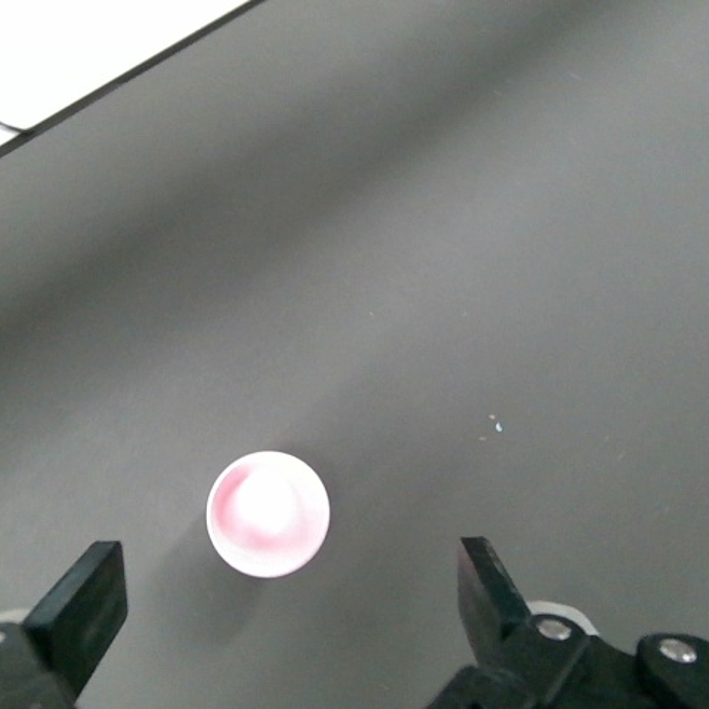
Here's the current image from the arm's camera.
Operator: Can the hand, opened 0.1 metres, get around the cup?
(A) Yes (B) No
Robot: A
